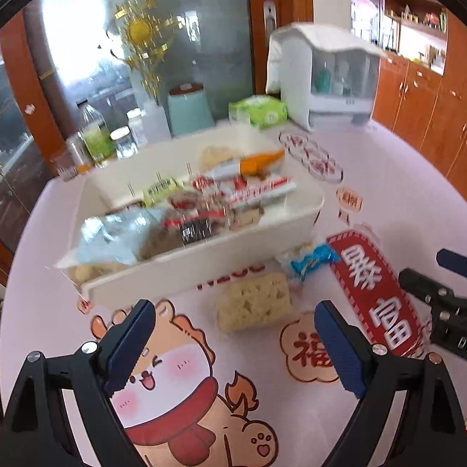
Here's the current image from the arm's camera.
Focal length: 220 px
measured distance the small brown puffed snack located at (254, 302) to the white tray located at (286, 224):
9.0 cm
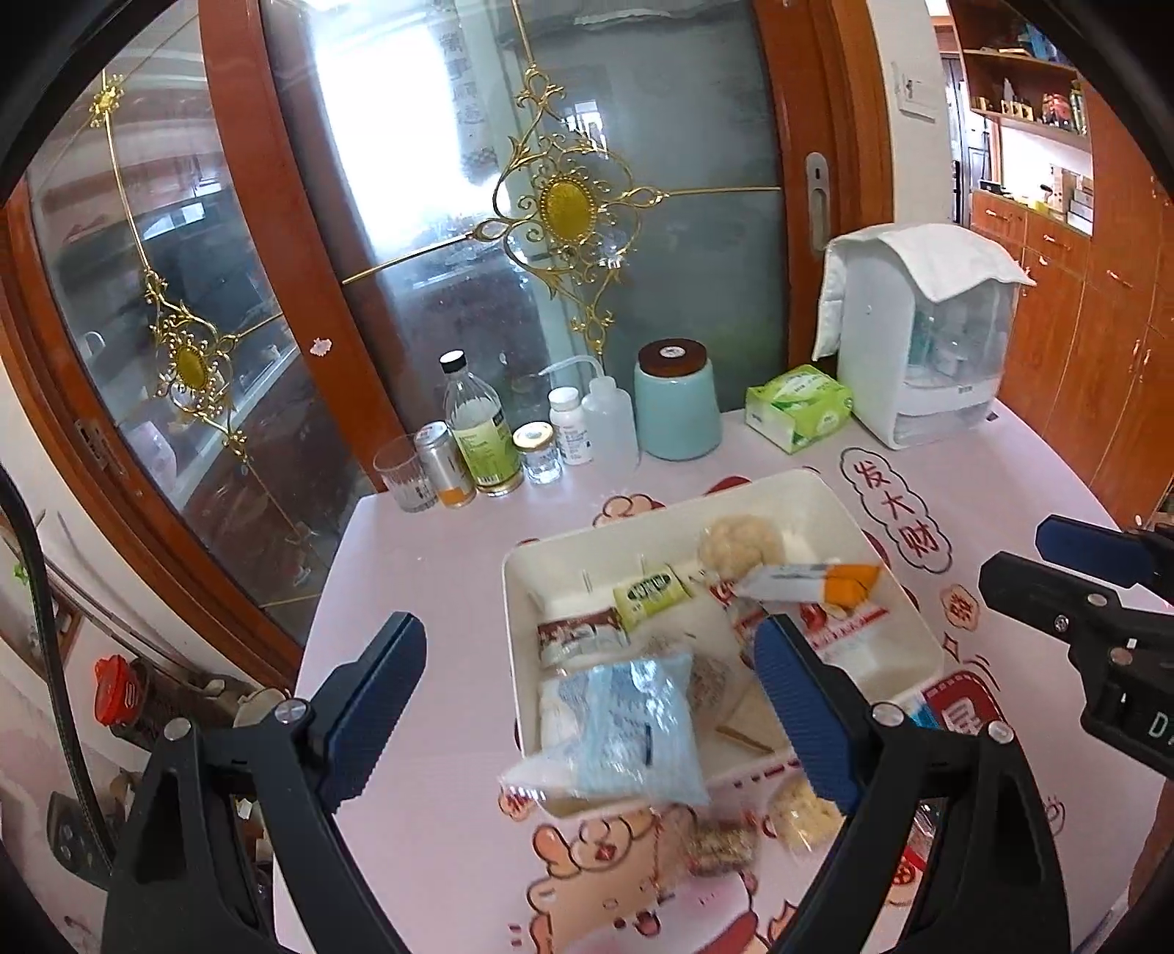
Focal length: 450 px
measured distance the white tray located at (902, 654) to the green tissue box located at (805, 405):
34.6 cm
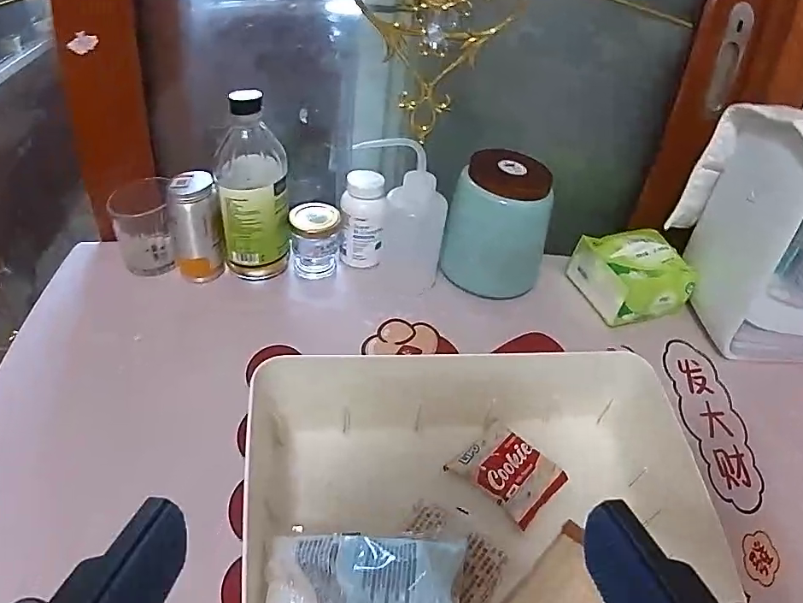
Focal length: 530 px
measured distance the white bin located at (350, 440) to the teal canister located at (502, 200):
26.4 cm
